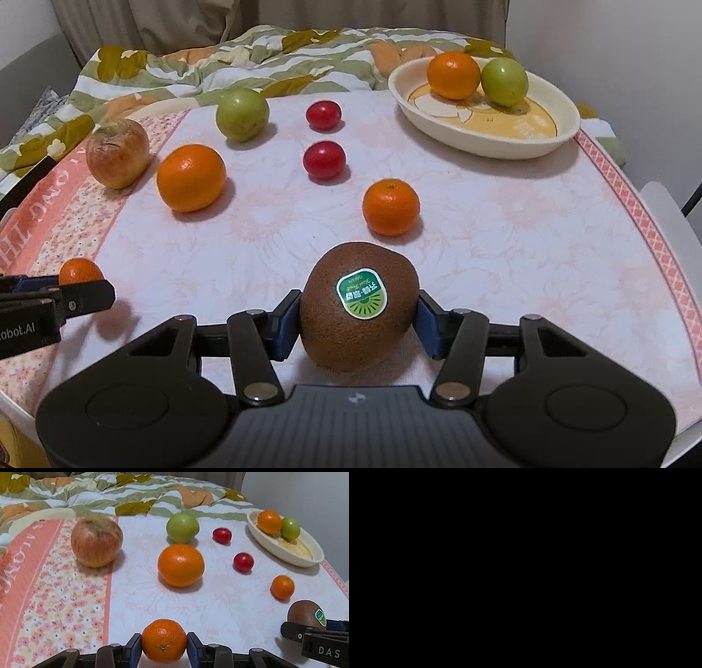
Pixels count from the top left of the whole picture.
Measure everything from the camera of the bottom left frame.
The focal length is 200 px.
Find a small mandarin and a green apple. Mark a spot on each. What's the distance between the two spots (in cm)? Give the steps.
Small mandarin: pixel (163, 640), depth ≈ 13.6 cm
Green apple: pixel (182, 527), depth ≈ 29.6 cm
Offset in the image plane ≈ 13.7 cm
Depth offset = 29.6 - 13.6 = 16.0 cm
Straight-line distance = √(offset in the image plane² + depth offset²) = √(13.7² + 16.0²) = 21.1 cm
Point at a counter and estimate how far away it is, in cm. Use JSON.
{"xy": [219, 599], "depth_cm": 25.4}
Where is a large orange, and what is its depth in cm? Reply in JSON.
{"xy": [180, 564], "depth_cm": 23.3}
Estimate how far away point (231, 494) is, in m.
1.077
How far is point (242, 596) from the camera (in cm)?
26.2
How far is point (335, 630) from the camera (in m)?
0.173
